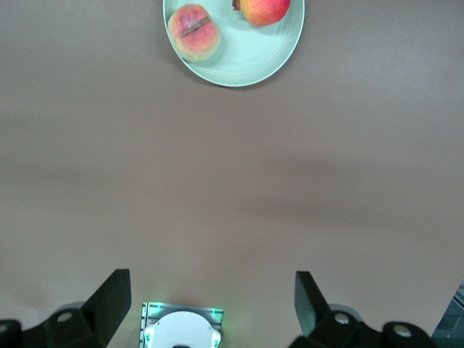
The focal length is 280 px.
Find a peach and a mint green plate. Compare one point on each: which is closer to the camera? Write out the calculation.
Peach: at (193, 32), depth ≈ 41.3 cm
Mint green plate: at (251, 52), depth ≈ 48.2 cm
Comparison: 41.3 < 48.2
Closer to the camera: peach
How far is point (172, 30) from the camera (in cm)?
41.8
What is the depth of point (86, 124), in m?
0.516
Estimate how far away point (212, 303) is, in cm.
66.9
